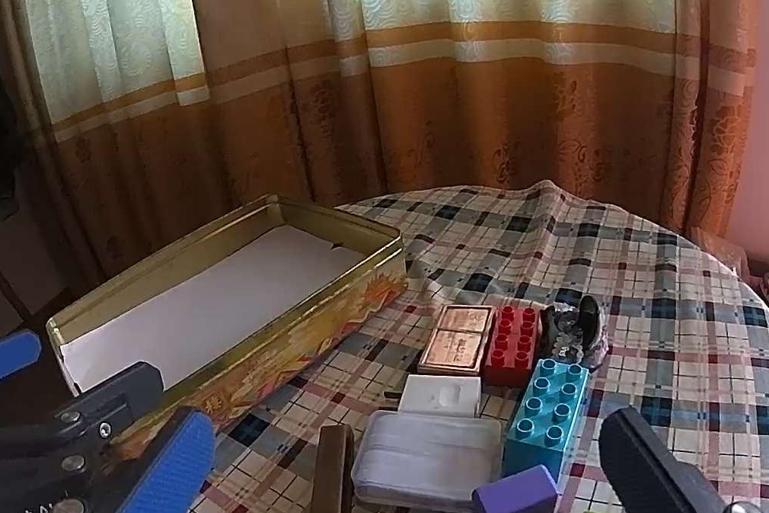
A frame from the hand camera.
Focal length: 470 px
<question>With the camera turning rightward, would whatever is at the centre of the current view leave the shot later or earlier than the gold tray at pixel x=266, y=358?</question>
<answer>later</answer>
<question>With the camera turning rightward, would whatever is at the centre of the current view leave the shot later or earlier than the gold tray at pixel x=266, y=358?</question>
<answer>later</answer>
